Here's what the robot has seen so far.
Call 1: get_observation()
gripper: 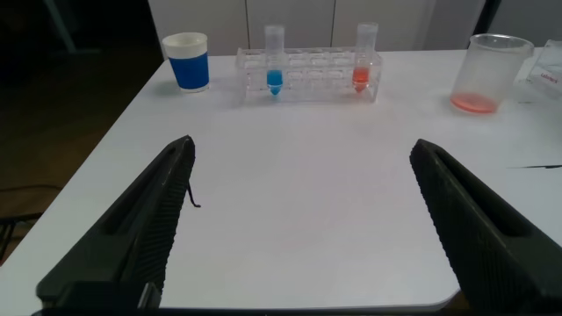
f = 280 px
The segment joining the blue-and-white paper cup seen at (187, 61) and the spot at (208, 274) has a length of 0.37m.
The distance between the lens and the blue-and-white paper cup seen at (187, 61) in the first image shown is 0.49m.
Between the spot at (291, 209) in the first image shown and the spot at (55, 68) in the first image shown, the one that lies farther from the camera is the spot at (55, 68) in the first image shown.
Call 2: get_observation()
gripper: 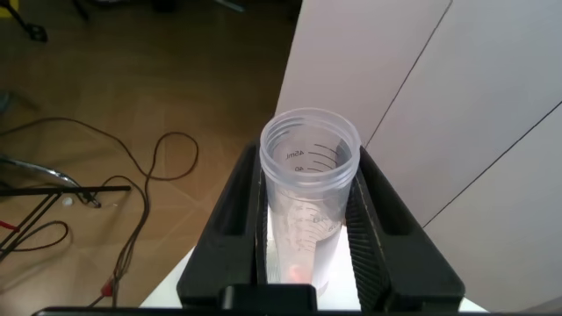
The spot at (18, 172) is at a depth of 1.20m.
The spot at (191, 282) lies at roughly 0.07m from the camera.
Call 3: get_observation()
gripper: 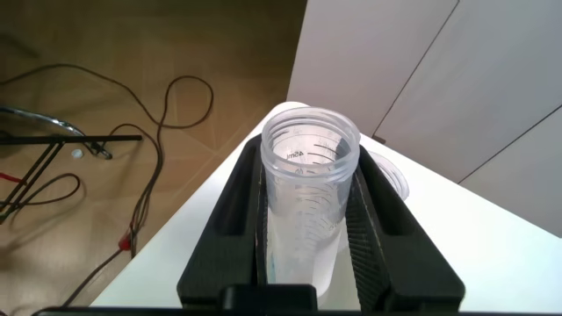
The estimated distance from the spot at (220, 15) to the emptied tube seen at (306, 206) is 1.94m.
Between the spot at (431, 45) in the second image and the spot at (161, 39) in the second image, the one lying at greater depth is the spot at (161, 39) in the second image.
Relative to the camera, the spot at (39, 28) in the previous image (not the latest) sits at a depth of 1.88m.
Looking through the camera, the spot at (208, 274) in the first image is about 0.26m away.
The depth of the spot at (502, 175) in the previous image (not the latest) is 0.95m.
